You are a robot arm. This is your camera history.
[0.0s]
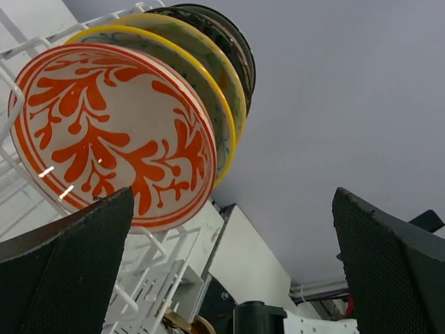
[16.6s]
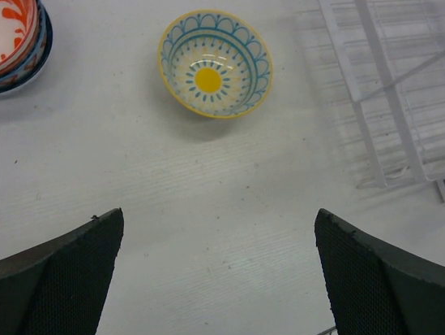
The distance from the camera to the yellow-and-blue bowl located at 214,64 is 14.8 in.
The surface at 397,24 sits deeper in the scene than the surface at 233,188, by 4.7 in.
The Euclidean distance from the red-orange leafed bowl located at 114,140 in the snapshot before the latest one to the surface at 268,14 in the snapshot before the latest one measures 16.8 in.
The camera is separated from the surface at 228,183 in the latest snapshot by 14.5 in.
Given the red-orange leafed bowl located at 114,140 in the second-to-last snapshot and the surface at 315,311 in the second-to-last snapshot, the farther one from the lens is the surface at 315,311 in the second-to-last snapshot.
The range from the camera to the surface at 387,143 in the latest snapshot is 17.4 in.
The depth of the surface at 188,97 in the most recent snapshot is 14.4 in.
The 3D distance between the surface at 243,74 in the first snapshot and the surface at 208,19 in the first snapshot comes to 1.9 in.
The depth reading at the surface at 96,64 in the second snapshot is 14.1 in.
